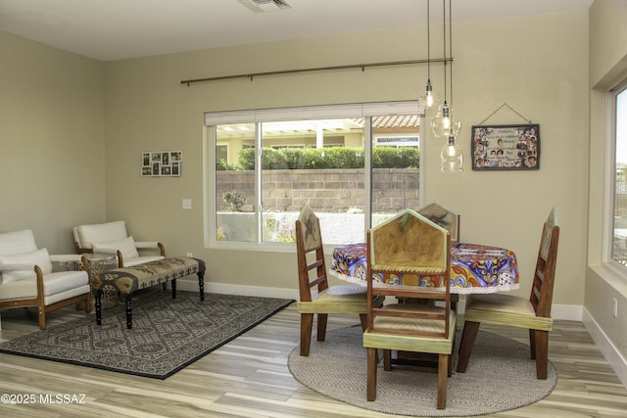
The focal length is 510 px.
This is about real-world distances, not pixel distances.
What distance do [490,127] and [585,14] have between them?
48.1 inches

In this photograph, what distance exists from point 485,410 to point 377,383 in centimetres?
65

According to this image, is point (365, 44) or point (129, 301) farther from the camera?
point (365, 44)

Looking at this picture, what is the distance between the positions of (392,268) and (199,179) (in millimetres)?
3525

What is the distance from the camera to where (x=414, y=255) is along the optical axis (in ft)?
8.80

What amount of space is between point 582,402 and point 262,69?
4.17 meters

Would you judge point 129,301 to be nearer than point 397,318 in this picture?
No

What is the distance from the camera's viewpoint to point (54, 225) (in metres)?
5.53

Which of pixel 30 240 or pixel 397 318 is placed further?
pixel 30 240

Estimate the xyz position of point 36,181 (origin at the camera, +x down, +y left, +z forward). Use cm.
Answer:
(-29, 289, 532)

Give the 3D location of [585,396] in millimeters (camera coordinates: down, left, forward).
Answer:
(1058, -1529, 2867)

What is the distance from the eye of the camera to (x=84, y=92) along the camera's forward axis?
5902 millimetres

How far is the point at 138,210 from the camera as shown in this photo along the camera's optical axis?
605 cm

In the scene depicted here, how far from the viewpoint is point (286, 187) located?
5.51m

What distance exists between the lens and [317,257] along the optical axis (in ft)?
13.1

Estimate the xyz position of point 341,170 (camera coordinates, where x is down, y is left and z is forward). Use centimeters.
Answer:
(-40, -29, 527)

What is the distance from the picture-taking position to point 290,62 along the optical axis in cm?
530

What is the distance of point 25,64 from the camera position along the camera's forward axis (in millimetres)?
5188

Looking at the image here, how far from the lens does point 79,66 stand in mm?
5840

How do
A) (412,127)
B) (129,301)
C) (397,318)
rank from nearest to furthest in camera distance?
(397,318)
(129,301)
(412,127)

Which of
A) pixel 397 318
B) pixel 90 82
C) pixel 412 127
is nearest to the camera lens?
pixel 397 318

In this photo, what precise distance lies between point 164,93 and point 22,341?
3083 mm

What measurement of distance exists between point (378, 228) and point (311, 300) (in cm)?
100
